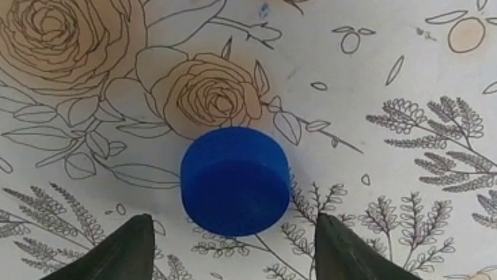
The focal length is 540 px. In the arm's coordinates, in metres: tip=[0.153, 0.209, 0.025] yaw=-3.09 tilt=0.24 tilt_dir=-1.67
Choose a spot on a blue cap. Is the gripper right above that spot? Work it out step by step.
Blue cap: pixel (236, 182)
Spot straight below the gripper: (234, 226)
Gap right in the image ≈ 0.001 m
Gap up in the image ≈ 0.017 m
Image right, in the arm's axes = (cos(yaw), sin(yaw)) = (cos(-3.09), sin(-3.09)) = (-0.999, -0.052)
Image up, in the arm's axes = (-sin(yaw), cos(yaw)) = (0.052, -0.999)
Move = gap right × image right + gap up × image up = 0.001 × (-0.999, -0.052) + 0.017 × (0.052, -0.999) = (0.000, -0.017) m
Goal = tip + move = (0.153, 0.209) + (0.000, -0.017) = (0.153, 0.192) m
Distance to move = √(0.000² + (-0.017)²) = 0.017 m
Lined up (within 0.02 m)? 0.017 < 0.02, so yes
